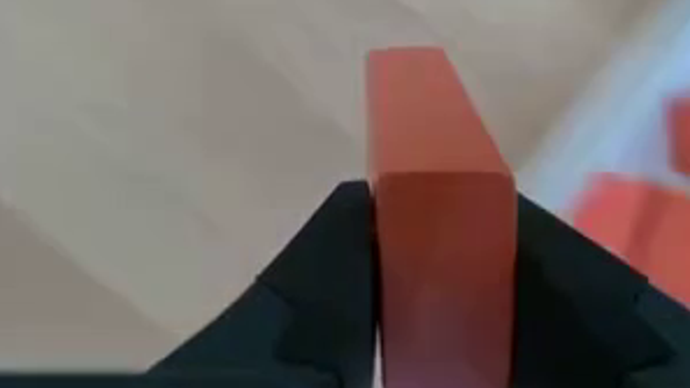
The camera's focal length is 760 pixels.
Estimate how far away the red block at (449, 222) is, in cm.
8.9
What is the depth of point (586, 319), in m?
0.068
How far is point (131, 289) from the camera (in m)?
0.270
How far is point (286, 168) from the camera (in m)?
0.279
